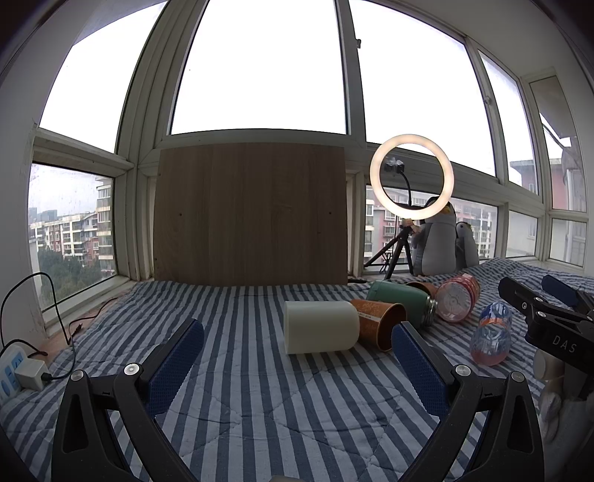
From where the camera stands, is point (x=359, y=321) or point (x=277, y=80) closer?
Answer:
Going with point (x=359, y=321).
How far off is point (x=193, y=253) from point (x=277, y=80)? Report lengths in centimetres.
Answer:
~62.3 cm
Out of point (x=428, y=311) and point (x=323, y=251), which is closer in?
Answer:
That would be point (x=428, y=311).
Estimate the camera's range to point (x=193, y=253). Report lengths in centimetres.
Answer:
I'd say 57.7 cm.
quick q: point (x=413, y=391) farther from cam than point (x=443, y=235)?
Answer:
No.
